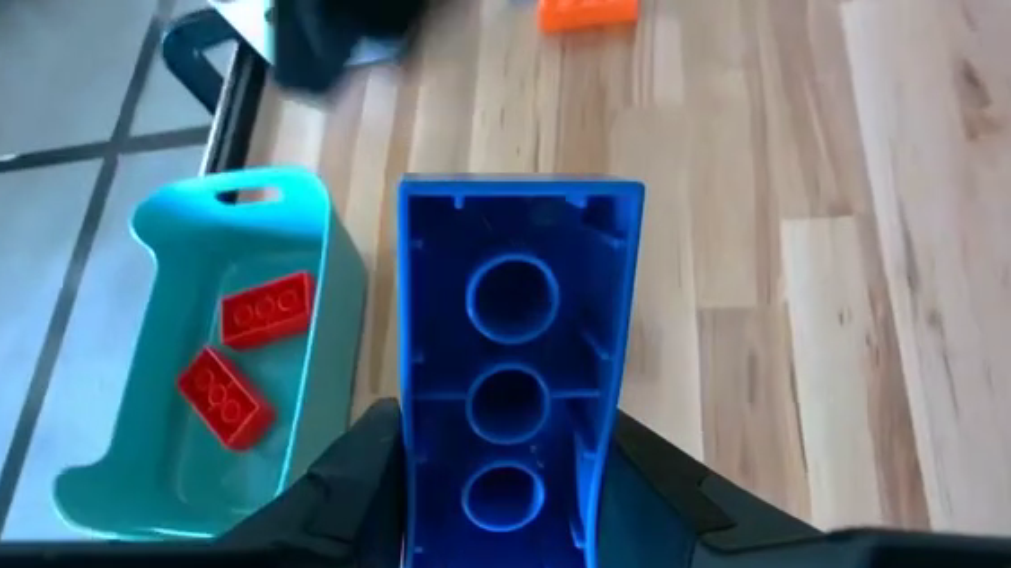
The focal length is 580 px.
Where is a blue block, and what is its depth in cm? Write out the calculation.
Location: (518, 248)
Edges: (403, 384), (618, 387)
Apparent span = √((618 − 403)² + (387 − 384)²) = 215 px
True span ≈ 2.9 cm
Depth = focal length × true span / apparent span = 580 × 2.9 / 215 = 7.8 cm
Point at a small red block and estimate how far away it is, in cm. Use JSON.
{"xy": [223, 396], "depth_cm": 35.8}
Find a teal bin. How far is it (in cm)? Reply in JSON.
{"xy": [171, 488], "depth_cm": 35.9}
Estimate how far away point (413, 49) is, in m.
0.435
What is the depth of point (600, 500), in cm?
8.5
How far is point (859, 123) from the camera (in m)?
0.309
